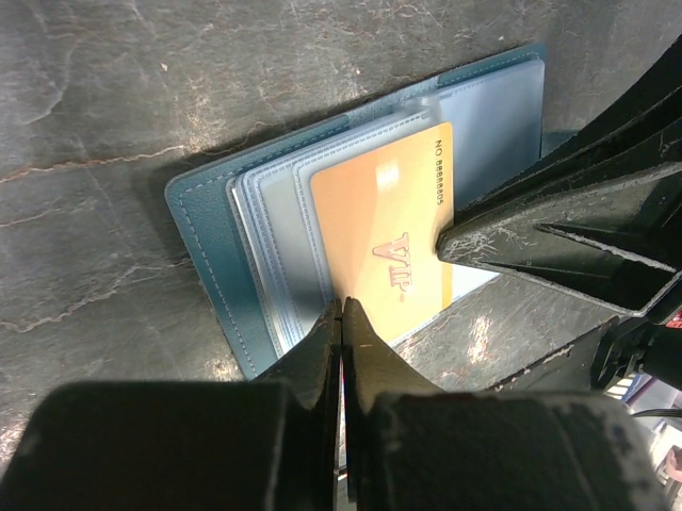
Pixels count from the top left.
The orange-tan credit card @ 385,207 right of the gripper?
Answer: Yes
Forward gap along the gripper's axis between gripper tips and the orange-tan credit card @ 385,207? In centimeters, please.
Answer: 2.4
